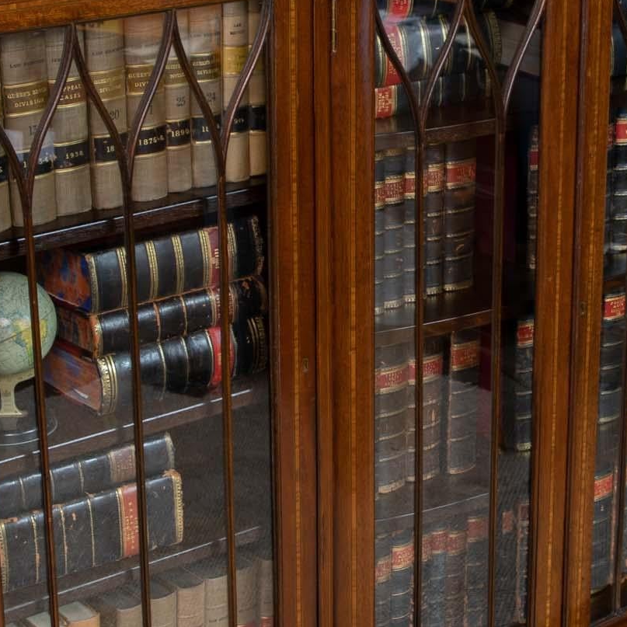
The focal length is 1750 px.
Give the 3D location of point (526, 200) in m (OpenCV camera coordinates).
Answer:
(0.25, -0.14, 2.08)

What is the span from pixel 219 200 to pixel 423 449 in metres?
0.43

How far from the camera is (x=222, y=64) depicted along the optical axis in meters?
1.86

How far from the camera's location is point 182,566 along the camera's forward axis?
2.04 metres

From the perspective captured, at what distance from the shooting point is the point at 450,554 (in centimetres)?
219

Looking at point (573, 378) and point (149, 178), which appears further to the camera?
point (573, 378)

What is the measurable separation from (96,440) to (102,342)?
11 cm

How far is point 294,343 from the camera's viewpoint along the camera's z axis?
2006mm

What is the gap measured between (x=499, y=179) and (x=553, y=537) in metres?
0.49

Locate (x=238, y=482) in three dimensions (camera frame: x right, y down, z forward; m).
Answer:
(-0.09, 0.20, 2.04)

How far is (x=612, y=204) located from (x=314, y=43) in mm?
488

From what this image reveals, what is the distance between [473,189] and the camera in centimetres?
204

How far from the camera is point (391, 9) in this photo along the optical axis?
1.91 metres

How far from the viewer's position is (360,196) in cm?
197

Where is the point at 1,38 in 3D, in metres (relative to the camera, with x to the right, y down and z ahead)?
(-0.30, -0.27, 1.71)

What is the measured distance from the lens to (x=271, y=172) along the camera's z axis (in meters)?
1.92

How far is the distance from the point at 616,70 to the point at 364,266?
0.40 m

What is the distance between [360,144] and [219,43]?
0.20 m

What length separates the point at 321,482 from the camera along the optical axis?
6.80ft
